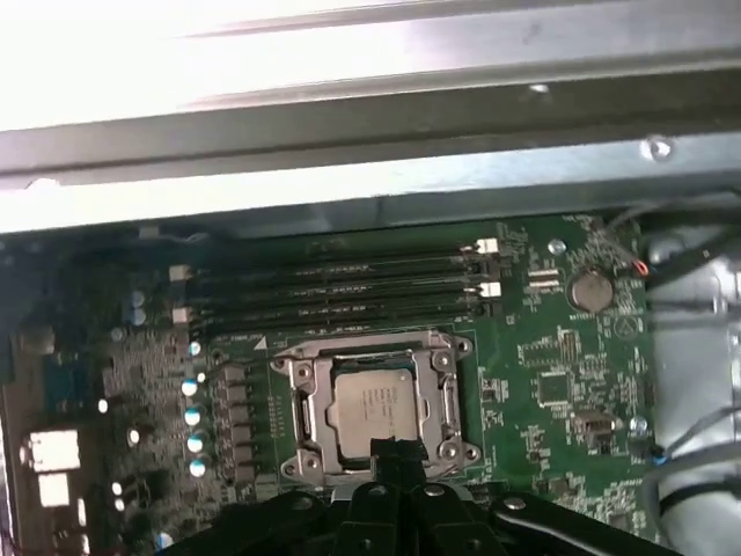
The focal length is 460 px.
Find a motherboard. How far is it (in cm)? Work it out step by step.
Position in the image: (240, 367)
Edge pixels: (48, 393), (651, 375)
Size in pixels = √((651 − 48)² + (393 − 375)²) = 603 px
Actual size ≈ 31.2 cm
Distance from the camera = focal length × actual size / size in pixels = 460 × 31.2 / 603 = 23.8 cm
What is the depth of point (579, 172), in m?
0.087
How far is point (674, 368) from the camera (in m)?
0.253
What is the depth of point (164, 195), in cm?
8.6
